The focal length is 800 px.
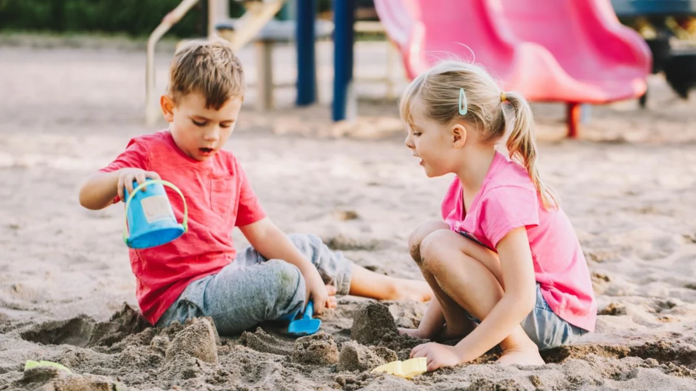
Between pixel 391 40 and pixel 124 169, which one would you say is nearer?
pixel 124 169

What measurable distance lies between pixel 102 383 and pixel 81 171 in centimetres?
324

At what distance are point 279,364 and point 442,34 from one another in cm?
534

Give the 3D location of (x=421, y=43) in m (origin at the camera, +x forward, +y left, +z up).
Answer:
(6.23, -0.58, 1.20)

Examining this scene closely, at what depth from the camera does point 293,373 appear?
1.97m

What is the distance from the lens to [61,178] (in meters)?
4.59

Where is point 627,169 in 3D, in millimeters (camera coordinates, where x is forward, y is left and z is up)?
(5090, -1791, 167)

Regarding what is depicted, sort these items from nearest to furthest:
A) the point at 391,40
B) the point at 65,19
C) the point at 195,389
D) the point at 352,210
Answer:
the point at 195,389, the point at 352,210, the point at 391,40, the point at 65,19

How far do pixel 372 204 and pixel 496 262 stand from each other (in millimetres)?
2030

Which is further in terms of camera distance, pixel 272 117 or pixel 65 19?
pixel 65 19

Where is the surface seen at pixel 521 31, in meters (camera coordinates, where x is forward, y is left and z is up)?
(7.20, -1.57, 1.48)

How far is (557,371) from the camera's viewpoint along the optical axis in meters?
1.97

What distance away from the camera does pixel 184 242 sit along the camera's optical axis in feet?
7.64

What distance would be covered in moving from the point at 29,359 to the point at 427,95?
1.24 metres

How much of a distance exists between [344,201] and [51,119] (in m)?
3.89

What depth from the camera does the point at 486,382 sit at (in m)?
1.76

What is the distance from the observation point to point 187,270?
7.66 ft

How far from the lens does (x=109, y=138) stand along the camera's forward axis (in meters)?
6.00

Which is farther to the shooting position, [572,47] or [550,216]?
[572,47]

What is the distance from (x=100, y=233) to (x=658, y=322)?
2.31 metres

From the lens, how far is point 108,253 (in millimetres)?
3215

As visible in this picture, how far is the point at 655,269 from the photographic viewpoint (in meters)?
2.98

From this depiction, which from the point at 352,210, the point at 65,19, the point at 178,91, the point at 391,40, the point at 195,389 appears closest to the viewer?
the point at 195,389
